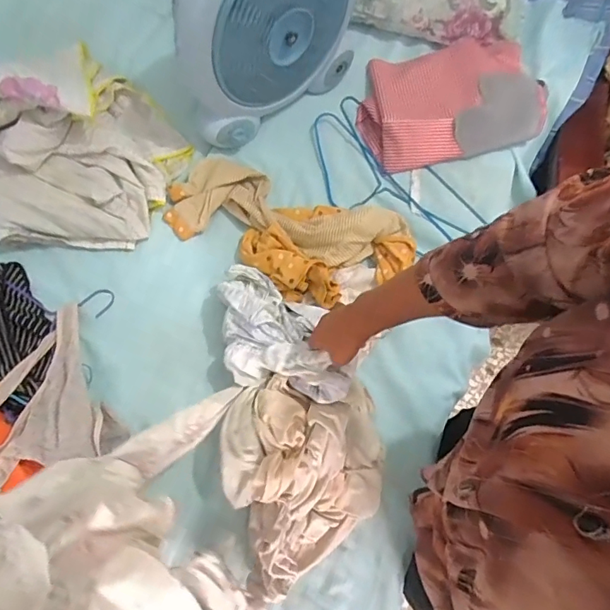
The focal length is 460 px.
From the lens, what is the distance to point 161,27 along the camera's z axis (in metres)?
0.989

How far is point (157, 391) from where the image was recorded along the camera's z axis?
779 mm

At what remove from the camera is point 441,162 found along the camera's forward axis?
891 mm

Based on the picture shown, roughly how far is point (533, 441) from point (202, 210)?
701mm

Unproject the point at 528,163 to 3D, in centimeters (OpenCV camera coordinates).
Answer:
(45.2, -28.5, 92.8)

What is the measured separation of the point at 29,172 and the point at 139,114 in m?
0.222

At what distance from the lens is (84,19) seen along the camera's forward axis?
1.058m

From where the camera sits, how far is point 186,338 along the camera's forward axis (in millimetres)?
810

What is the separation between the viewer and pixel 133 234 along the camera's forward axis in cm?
80.5

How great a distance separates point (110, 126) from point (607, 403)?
865 millimetres

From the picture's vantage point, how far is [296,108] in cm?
95.6

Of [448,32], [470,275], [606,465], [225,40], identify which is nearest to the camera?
[606,465]

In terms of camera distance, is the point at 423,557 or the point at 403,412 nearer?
the point at 423,557

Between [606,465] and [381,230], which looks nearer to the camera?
[606,465]

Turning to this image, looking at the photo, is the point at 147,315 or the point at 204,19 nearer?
the point at 204,19

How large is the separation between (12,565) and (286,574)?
46.6cm

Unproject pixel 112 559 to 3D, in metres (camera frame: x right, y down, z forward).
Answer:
(-0.184, 0.243, 0.438)

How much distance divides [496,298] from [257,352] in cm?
39.0

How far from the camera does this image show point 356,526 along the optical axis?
0.709 metres

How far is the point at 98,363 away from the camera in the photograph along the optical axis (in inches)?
30.29

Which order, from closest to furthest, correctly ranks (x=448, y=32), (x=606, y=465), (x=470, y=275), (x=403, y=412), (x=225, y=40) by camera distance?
1. (x=606, y=465)
2. (x=470, y=275)
3. (x=225, y=40)
4. (x=403, y=412)
5. (x=448, y=32)

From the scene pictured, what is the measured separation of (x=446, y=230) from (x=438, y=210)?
0.143 feet

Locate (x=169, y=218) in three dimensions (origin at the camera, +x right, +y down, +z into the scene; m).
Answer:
(-0.244, -0.156, 0.827)
